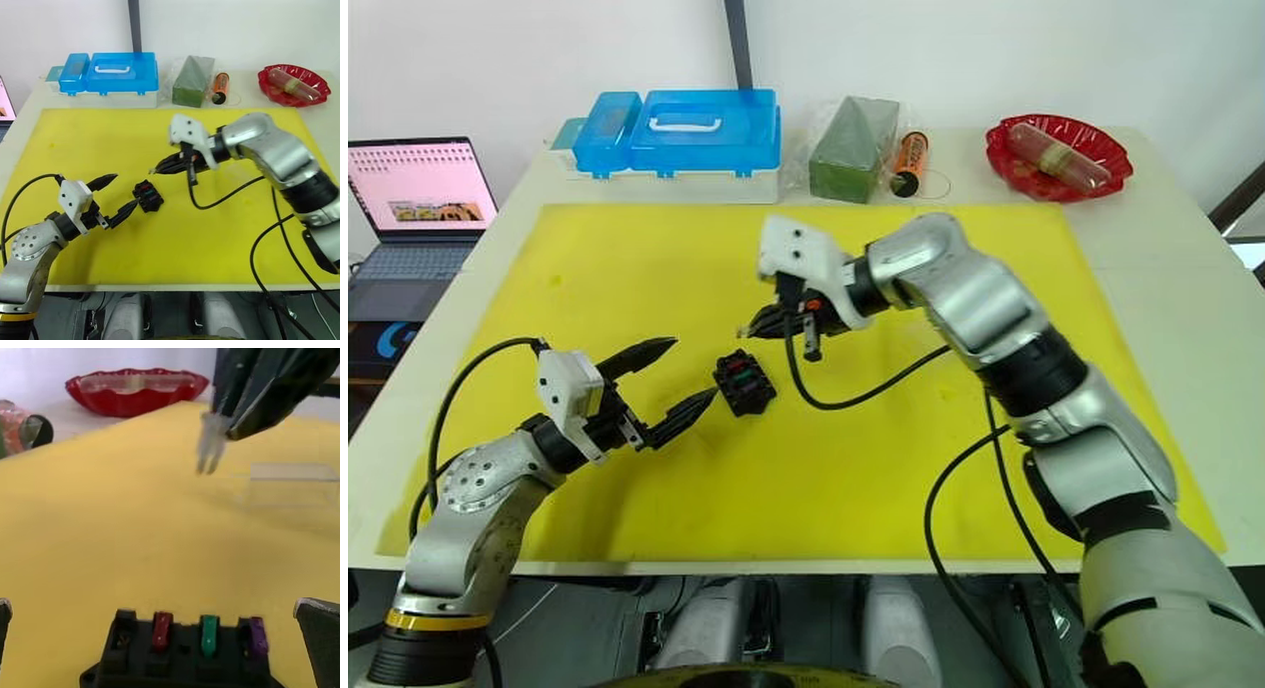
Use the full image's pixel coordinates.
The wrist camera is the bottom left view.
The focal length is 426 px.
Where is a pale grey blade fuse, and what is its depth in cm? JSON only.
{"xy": [208, 444], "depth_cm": 14.6}
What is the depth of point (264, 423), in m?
0.146
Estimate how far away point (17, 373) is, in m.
0.829
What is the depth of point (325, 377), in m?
0.149
